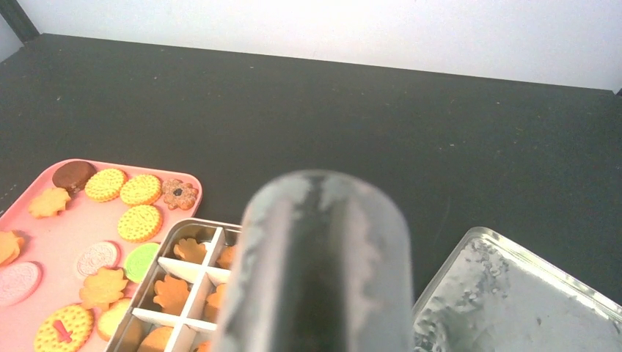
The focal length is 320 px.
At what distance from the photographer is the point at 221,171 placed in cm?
42.2

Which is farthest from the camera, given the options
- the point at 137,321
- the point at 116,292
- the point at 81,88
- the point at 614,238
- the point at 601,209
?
the point at 81,88

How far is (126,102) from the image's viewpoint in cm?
51.9

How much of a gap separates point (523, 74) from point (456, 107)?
0.16 m

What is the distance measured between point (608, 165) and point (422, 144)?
0.791 ft

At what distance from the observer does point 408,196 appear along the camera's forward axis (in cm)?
39.2

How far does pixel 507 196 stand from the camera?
1.276 feet

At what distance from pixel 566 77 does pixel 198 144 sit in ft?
2.00

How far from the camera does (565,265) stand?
331 millimetres

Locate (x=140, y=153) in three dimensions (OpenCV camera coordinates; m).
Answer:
(-0.235, -0.033, 0.444)

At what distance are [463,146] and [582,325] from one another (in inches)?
9.40

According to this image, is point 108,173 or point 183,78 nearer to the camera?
point 108,173

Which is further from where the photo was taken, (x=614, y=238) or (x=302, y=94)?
(x=302, y=94)

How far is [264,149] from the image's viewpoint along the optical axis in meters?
0.44

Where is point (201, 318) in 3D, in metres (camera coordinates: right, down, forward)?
(-0.096, 0.128, 0.286)

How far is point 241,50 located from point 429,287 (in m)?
0.54

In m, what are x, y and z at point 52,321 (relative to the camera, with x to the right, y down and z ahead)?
(-0.242, 0.137, 0.297)

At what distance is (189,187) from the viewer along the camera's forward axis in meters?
0.39

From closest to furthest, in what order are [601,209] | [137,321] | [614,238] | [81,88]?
[137,321] → [614,238] → [601,209] → [81,88]

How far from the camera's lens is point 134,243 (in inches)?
13.83

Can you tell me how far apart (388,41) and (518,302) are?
0.44 metres

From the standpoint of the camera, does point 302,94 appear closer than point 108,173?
No

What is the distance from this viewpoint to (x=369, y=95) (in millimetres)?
517
